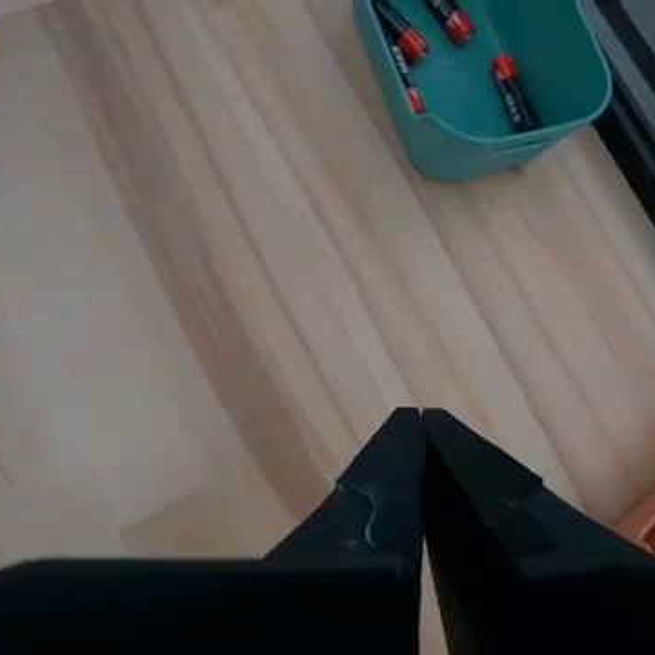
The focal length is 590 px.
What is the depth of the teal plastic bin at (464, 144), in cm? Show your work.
Physical size: about 11.6 cm
Edge pixels: (384, 90), (610, 90)
Apparent size = 610 - 384 = 226 px
Distance from the camera = focal length * physical size / apparent size = 590 * 11.6 / 226 = 30.3 cm
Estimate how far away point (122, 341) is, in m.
0.283
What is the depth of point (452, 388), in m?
0.309
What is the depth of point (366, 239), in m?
0.320
